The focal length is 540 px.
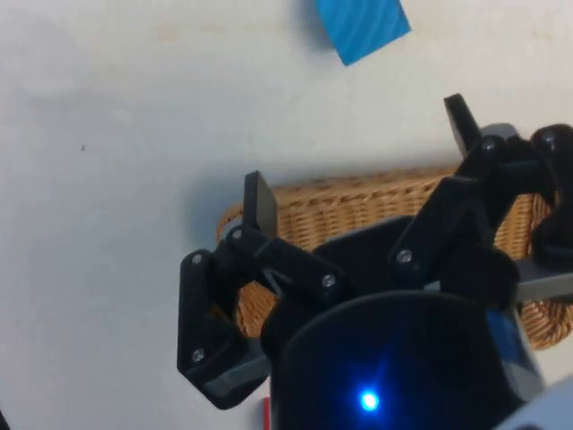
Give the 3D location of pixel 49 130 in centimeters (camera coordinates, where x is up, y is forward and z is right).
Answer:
(7.4, 43.2, -18.8)

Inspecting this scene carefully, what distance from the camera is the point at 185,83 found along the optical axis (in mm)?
416

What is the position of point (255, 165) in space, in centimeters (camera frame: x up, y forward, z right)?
(4.9, 45.4, -2.7)

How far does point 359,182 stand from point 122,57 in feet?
0.659

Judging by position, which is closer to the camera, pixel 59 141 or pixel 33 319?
pixel 59 141

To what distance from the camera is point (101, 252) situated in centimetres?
49.3

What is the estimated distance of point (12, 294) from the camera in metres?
0.513

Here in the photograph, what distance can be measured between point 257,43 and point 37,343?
368 millimetres

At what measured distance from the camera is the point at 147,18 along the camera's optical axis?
39.1 cm

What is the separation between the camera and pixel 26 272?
50.1 cm

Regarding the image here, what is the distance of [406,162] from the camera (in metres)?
0.459

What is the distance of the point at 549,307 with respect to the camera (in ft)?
1.623

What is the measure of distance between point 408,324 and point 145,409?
0.551 meters

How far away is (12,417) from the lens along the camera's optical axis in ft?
1.974

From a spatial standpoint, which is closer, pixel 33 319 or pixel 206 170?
pixel 206 170

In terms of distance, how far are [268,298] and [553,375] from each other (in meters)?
0.337

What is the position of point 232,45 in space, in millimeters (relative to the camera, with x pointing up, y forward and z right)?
(132, 402, -41)

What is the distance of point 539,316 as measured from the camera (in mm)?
500

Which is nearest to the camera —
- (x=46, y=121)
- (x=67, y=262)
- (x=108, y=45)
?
(x=108, y=45)

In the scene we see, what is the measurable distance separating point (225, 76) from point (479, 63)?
19.3 centimetres

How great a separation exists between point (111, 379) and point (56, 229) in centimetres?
18.6

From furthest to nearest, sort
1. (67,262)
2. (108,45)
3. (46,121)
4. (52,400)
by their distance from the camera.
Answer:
(52,400), (67,262), (46,121), (108,45)

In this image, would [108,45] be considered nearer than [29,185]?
Yes
